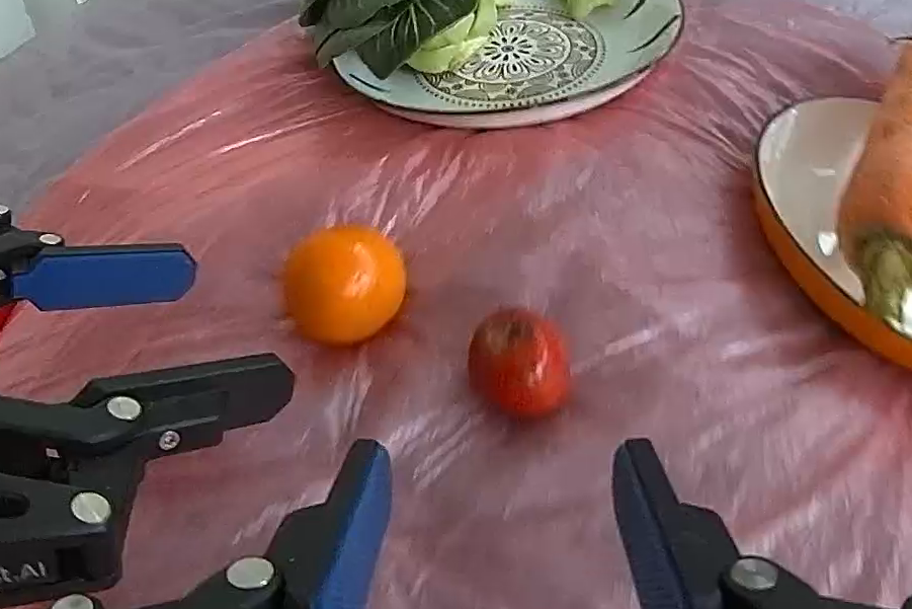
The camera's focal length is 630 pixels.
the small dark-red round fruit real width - 1.2 inches
